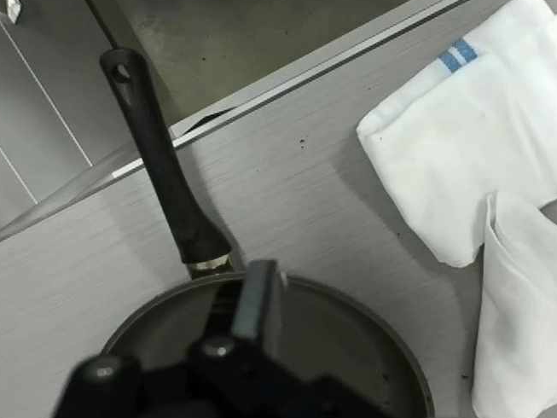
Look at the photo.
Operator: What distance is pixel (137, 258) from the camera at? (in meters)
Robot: 0.591 meters
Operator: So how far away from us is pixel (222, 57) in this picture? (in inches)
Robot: 60.1 inches
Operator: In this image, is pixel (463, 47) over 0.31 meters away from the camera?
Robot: yes
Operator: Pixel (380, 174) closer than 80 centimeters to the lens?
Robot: yes
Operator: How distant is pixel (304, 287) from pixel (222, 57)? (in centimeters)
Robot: 108.2 centimeters
